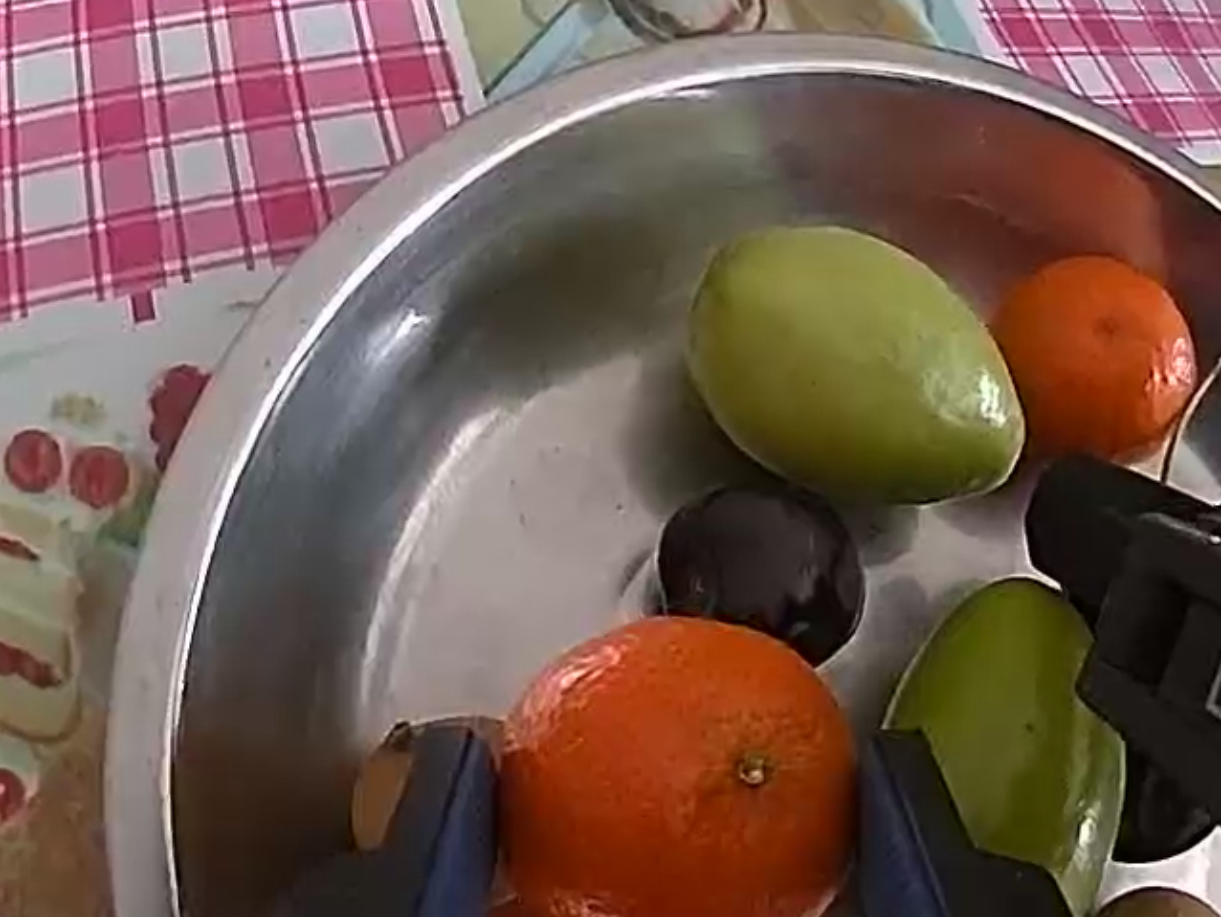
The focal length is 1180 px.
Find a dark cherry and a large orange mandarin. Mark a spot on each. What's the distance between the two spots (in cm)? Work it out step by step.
Dark cherry: pixel (760, 569), depth ≈ 16.0 cm
Large orange mandarin: pixel (672, 797), depth ≈ 10.8 cm
Offset in the image plane ≈ 2.1 cm
Depth offset = 16.0 - 10.8 = 5.2 cm
Straight-line distance = √(offset in the image plane² + depth offset²) = √(2.1² + 5.2²) = 5.6 cm
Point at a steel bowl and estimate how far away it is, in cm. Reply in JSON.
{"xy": [362, 489], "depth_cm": 15.8}
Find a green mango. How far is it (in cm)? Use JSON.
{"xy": [843, 364], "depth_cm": 16.3}
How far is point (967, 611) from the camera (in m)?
0.161
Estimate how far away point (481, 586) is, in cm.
16.9
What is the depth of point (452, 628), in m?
0.165
